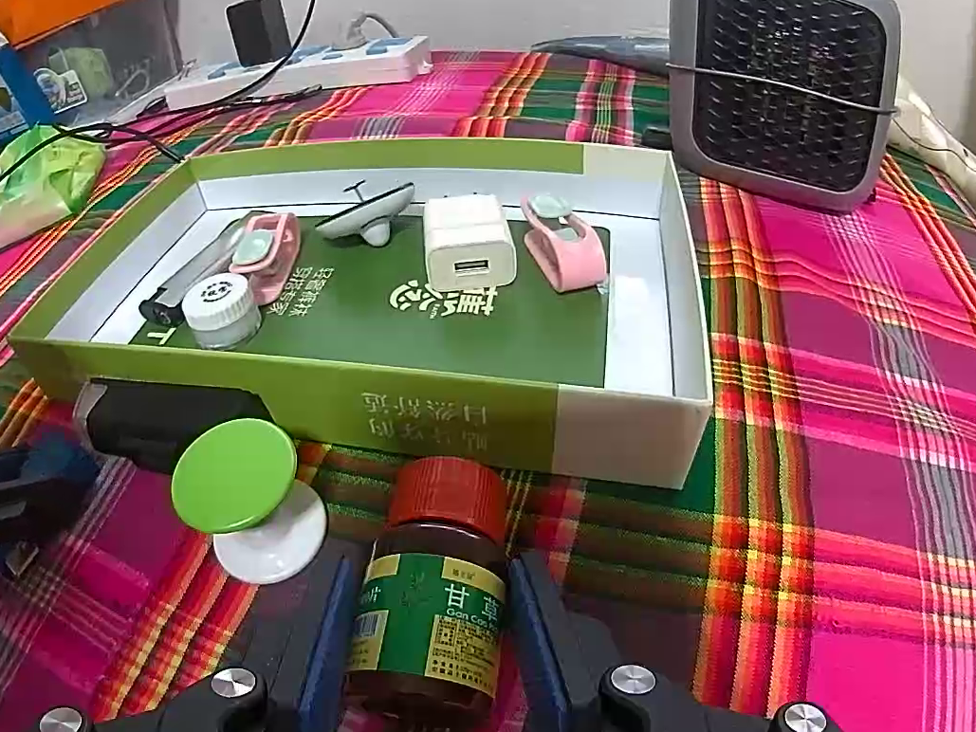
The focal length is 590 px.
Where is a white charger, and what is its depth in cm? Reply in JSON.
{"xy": [468, 243], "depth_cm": 20.0}
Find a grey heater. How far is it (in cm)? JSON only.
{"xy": [784, 42], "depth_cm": 18.2}
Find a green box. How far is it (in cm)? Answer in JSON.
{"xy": [636, 427], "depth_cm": 13.5}
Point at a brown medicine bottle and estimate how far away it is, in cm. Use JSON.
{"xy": [426, 637], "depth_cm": 10.4}
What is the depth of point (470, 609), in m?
0.109
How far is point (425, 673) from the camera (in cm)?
10.0
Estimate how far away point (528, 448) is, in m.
0.151
